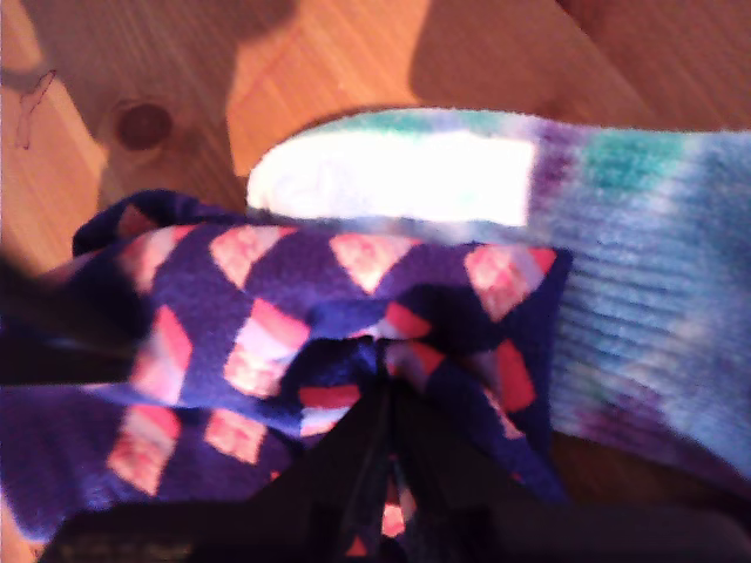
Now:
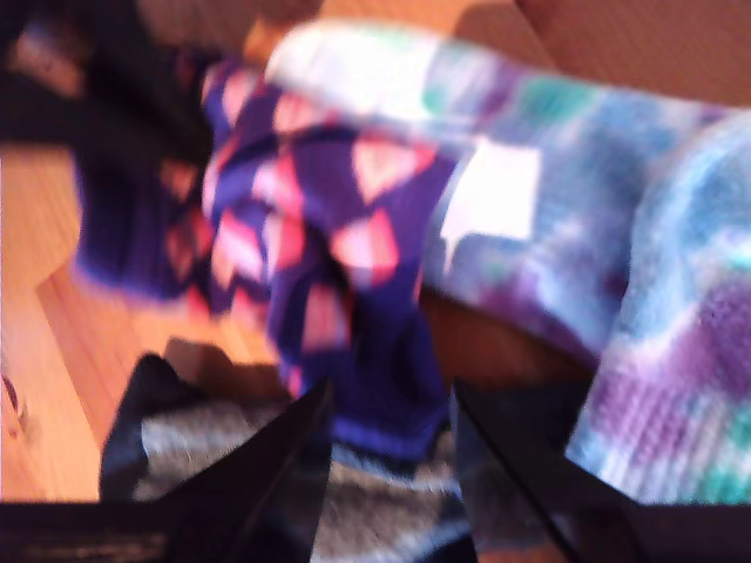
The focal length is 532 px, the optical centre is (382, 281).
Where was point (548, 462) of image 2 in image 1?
on the gripper
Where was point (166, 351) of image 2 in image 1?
hidden
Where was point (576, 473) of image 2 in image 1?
on the gripper
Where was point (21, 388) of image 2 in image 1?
hidden
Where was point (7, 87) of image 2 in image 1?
out of view
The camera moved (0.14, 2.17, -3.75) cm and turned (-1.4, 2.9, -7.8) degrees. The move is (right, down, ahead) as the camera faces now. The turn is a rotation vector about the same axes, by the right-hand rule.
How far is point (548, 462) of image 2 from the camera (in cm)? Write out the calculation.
Match in image 1: it moves with the camera, so can't triangulate
Estimated depth ≈ 8.9 cm
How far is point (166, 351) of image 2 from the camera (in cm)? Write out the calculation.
Match in image 1: hidden, so can't triangulate
Estimated depth ≈ 22.0 cm
